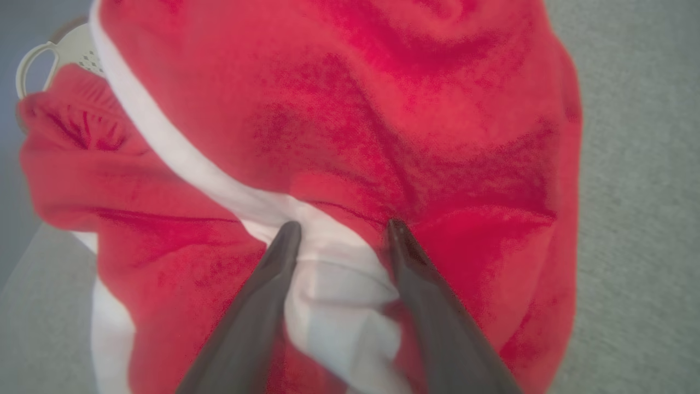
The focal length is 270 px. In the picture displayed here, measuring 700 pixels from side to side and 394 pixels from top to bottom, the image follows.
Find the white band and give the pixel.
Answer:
[163,148]

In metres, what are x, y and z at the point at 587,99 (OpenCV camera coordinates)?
(0.108, -0.042, 0.118)

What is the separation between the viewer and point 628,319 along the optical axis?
0.306ft

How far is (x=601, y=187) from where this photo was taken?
107mm

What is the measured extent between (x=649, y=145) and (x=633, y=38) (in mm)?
64

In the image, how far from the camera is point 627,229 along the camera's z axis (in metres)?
0.102

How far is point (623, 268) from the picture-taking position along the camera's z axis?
3.86 inches

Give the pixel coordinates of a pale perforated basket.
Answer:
(32,55)

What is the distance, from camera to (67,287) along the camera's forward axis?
4.27 inches

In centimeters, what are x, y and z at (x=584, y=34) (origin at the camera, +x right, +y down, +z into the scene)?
(11.9, -8.0, 13.0)

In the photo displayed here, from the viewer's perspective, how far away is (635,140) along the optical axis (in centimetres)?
11.3

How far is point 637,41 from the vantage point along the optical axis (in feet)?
0.427

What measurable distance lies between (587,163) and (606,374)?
3.09 inches

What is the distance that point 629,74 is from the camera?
0.404 feet
